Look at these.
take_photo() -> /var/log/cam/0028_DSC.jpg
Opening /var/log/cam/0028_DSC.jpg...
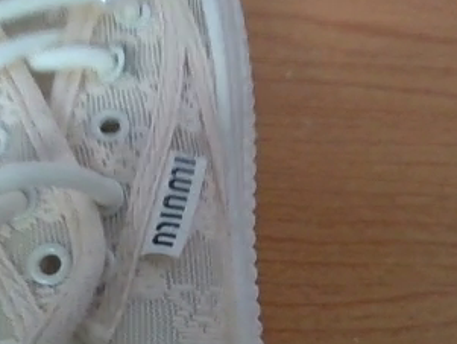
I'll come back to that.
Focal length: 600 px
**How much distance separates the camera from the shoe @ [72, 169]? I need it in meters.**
0.12 metres

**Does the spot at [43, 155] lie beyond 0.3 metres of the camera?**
no

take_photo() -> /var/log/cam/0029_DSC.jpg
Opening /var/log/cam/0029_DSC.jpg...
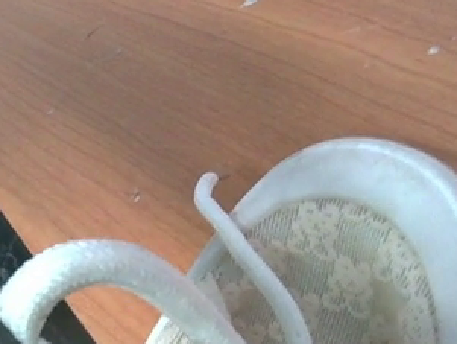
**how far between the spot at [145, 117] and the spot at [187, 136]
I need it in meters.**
0.03 metres

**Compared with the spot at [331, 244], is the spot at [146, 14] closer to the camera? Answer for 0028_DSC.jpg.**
yes

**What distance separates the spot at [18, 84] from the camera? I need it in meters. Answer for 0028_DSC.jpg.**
0.13 metres

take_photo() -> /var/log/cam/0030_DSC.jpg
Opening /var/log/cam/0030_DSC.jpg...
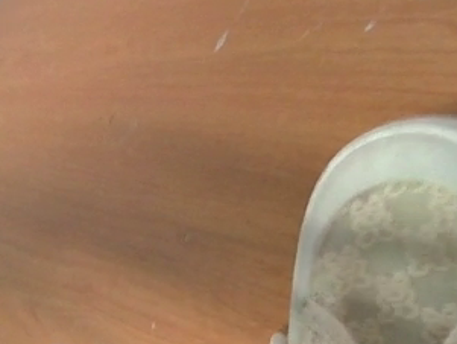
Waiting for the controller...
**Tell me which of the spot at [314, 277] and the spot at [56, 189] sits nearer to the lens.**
the spot at [314, 277]

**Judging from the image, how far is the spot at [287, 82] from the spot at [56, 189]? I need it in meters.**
0.20 metres

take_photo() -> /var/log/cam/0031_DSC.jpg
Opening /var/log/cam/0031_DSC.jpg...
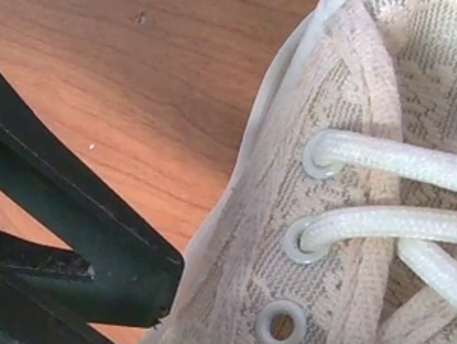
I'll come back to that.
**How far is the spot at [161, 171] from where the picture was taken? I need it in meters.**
0.20 metres

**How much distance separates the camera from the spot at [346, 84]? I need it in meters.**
0.11 metres

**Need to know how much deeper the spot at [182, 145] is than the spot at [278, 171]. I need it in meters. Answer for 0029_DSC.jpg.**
0.09 metres

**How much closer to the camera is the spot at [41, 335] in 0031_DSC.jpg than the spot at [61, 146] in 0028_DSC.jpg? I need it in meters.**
0.05 metres

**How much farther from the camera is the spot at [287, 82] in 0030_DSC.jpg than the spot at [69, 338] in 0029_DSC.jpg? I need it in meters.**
0.25 metres

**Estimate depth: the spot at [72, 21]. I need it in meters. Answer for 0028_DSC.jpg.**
0.14 metres

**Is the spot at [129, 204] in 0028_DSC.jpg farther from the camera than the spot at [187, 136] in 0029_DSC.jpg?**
no

